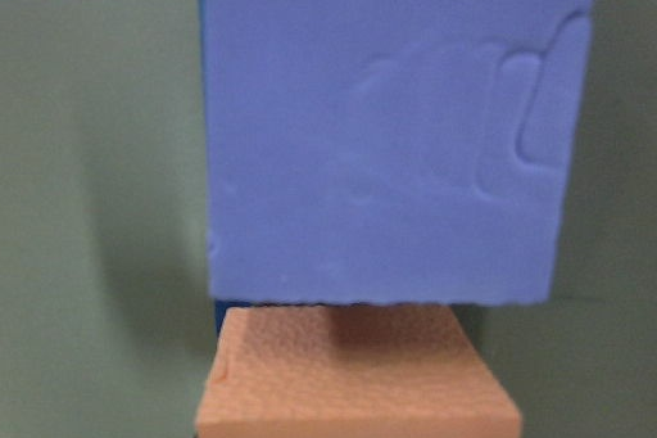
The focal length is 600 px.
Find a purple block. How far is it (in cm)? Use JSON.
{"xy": [394, 107], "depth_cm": 9.2}
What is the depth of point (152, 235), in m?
0.160
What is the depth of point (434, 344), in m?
0.131
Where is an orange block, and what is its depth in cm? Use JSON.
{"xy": [357, 428], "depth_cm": 10.6}
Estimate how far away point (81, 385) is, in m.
0.172
